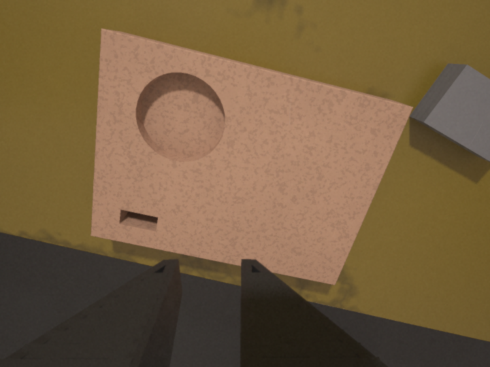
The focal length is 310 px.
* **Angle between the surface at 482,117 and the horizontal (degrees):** 0
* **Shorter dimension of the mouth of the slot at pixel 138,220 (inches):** 0.4
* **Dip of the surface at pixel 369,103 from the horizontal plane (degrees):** 0
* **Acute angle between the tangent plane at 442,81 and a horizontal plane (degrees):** 90
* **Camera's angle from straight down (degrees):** 23
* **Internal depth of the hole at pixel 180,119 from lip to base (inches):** 0.3
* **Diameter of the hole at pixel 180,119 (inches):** 1.8
